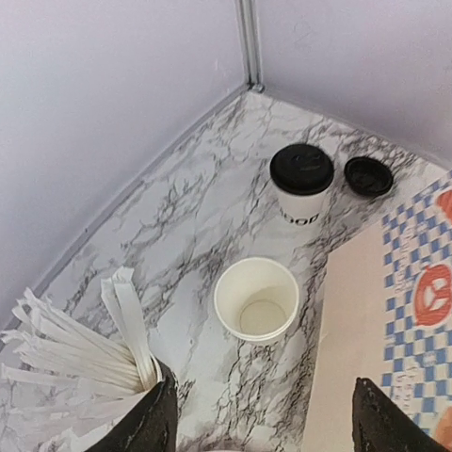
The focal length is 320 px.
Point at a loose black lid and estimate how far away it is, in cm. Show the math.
Location: (368, 176)
Edge pixels: (343, 169), (392, 185)
Span in the image = √((392 − 343)² + (185 − 169)²) = 52 px
Physical span ≈ 8.9 cm
Distance = focal length × physical span / span in the image = 320 × 8.9 / 52 = 54.8 cm
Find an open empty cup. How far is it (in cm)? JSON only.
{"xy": [256, 298], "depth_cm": 41.9}
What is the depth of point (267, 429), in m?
0.354
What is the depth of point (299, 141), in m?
0.610
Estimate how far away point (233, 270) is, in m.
0.343
